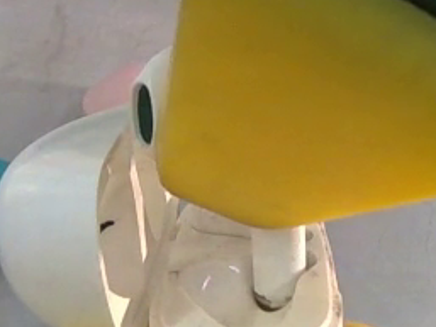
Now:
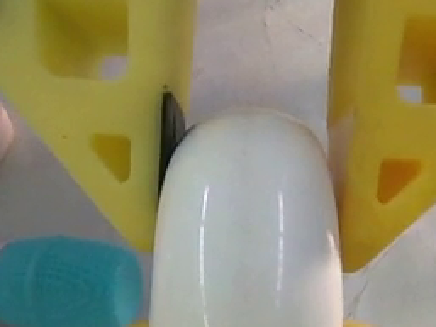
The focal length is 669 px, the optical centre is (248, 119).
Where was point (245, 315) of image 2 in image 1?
moved
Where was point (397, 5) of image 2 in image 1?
moved
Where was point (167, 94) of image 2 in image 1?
moved
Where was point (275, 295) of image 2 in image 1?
moved
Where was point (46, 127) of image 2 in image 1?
moved
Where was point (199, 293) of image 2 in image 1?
moved
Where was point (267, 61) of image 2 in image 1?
out of view
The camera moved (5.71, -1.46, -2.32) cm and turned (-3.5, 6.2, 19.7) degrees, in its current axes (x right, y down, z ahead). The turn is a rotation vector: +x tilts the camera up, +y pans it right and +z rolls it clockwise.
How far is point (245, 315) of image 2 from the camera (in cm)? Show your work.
In image 1: it moved, so can't triangulate
Estimated depth ≈ 6.1 cm
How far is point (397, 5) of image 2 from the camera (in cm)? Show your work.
In image 1: it moved, so can't triangulate
Estimated depth ≈ 7.2 cm
